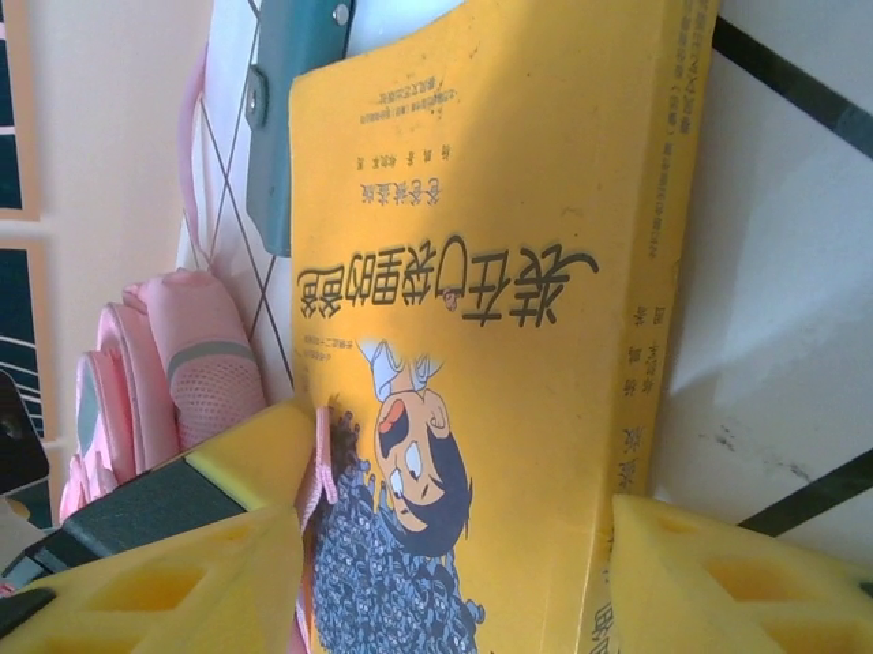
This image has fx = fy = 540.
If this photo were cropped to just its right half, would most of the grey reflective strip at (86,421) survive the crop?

No

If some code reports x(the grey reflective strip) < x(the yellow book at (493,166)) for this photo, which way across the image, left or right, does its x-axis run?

Right

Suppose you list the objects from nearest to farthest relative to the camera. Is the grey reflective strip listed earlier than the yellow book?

No

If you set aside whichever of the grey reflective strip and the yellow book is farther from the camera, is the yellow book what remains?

Yes

